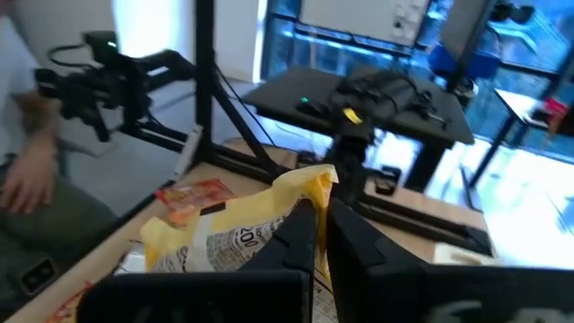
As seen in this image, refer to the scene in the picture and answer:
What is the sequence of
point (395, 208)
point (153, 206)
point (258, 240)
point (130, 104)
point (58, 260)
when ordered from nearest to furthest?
point (258, 240)
point (58, 260)
point (153, 206)
point (395, 208)
point (130, 104)

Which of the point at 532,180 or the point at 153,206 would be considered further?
the point at 532,180

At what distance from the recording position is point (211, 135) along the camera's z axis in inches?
30.16

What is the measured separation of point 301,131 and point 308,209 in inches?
38.28

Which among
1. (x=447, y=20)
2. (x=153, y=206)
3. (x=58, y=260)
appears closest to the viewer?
(x=58, y=260)

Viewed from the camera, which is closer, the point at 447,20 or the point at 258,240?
the point at 258,240

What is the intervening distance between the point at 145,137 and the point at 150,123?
4.5 cm

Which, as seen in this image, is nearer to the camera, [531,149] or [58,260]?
[58,260]

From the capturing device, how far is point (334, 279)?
84mm

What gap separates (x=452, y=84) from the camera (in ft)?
3.95

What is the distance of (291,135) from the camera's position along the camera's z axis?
3.333 feet

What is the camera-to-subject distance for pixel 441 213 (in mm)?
765

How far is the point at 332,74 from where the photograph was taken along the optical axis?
1.40 meters

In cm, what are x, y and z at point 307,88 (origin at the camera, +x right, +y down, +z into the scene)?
(6.1, -30.7, 121.7)

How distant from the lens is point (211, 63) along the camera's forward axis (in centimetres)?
65.8

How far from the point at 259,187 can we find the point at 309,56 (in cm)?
296.5

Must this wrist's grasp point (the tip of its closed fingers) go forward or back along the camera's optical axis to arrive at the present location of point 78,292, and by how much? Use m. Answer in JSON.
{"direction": "forward", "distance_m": 0.345}

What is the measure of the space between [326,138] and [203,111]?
17.90 inches

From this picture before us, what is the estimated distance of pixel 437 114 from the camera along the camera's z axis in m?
0.95

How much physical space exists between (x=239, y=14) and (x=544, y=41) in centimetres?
317.8

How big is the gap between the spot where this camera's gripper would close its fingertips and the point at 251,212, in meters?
0.03

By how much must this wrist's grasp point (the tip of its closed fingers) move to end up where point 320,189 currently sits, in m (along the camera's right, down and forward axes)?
(-0.001, -0.009, -0.005)

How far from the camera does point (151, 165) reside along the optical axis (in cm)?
86.3

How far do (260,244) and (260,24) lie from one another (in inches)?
145.63

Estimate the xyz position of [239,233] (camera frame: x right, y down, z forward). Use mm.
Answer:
(-22, 30, 122)

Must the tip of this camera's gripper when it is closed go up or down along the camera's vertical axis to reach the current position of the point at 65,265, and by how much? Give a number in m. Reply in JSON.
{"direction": "down", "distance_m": 0.156}

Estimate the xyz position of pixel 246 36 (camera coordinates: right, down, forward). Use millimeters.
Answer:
(-559, -1510, 3491)
